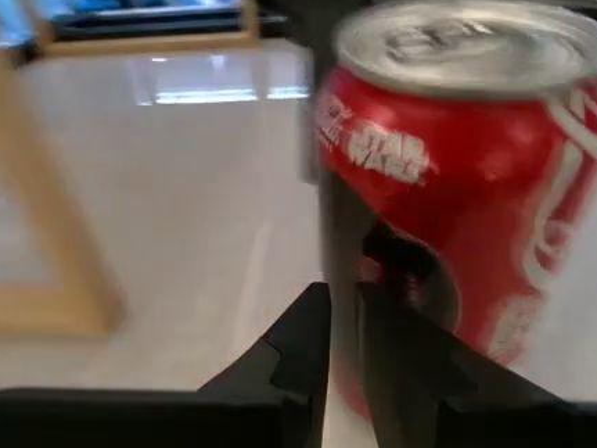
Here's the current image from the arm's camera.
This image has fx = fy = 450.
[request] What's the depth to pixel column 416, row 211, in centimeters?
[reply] 8.2
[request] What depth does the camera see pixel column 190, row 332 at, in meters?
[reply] 0.194
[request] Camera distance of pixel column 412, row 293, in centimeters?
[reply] 9.5
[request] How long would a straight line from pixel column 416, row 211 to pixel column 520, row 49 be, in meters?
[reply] 0.038
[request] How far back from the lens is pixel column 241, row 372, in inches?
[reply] 2.5
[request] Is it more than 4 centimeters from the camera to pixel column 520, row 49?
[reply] Yes.
